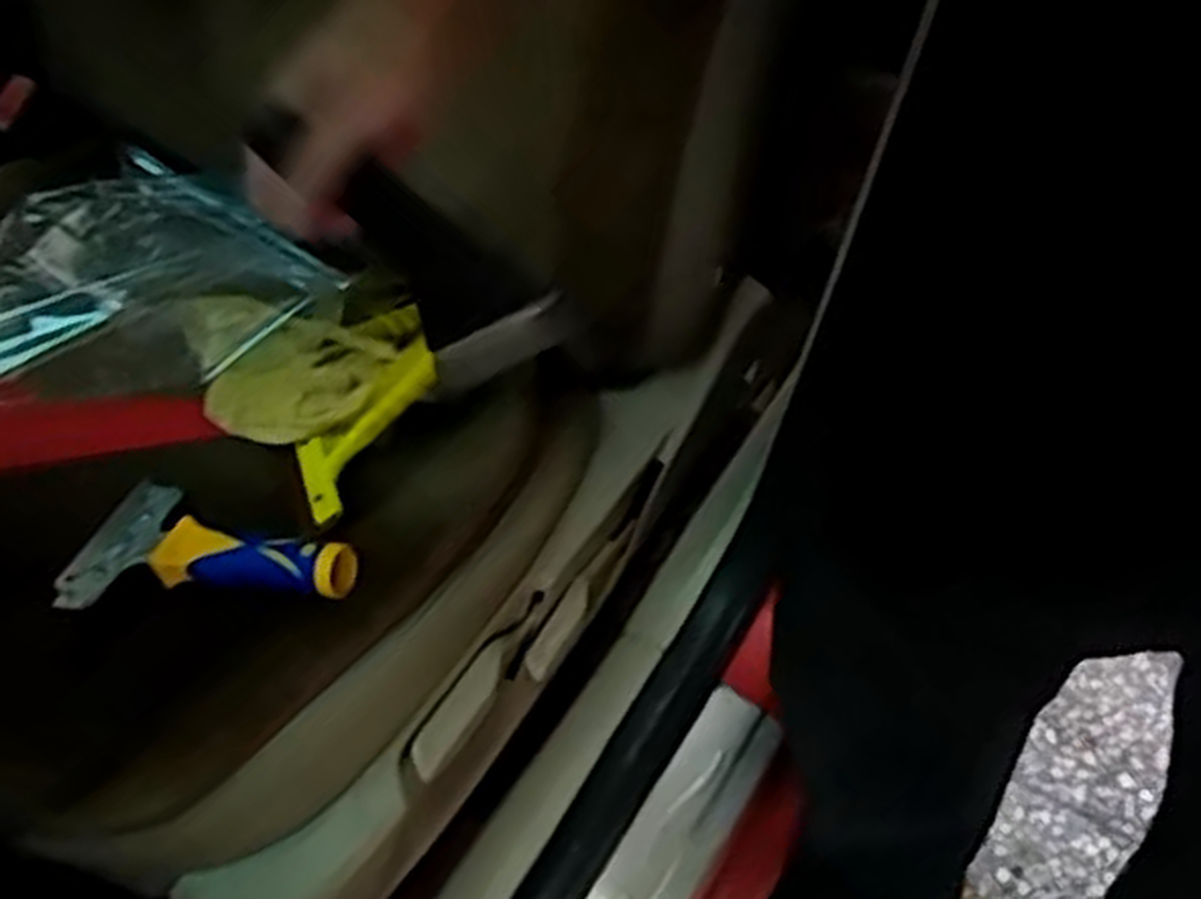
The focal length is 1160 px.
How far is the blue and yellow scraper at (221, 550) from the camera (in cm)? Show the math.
Edges: (56, 576), (360, 562)
Actual span: about 17.3 cm
Apparent span = sqrt((360 - 56)^2 + (576 - 562)^2) = 304 px
Distance from the camera = focal length * actual span / apparent span = 1160 * 17.3 / 304 = 66.0 cm
